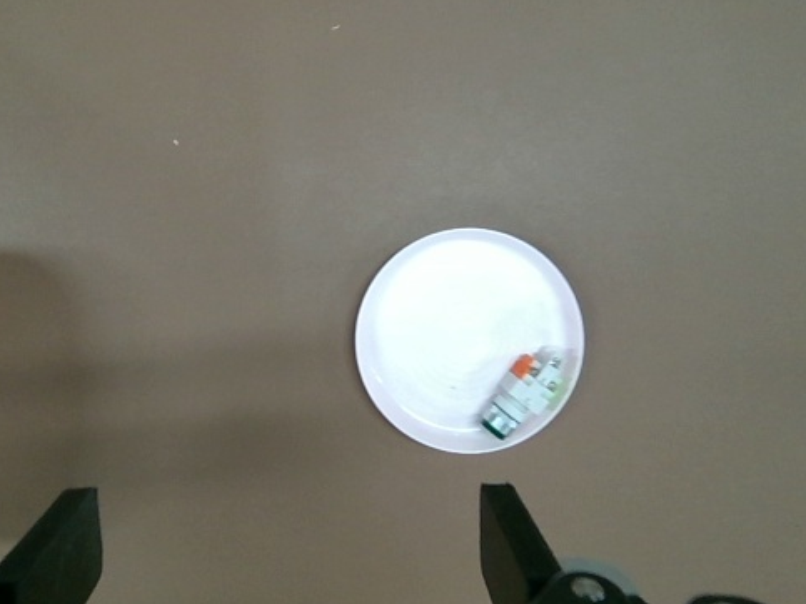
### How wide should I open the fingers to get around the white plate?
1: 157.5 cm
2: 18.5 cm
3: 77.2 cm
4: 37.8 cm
2: 18.5 cm

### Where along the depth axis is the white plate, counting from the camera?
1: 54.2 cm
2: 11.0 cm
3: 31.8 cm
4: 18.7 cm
1: 54.2 cm

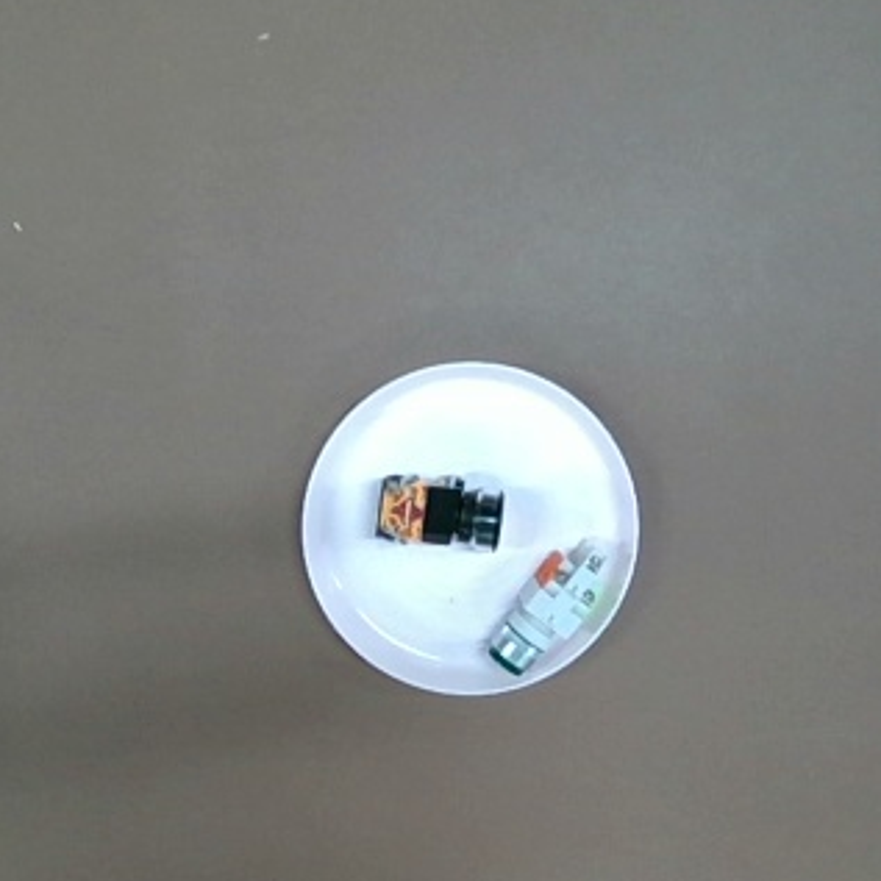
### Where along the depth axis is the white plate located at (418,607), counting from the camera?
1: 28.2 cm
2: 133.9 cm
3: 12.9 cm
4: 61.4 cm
4: 61.4 cm

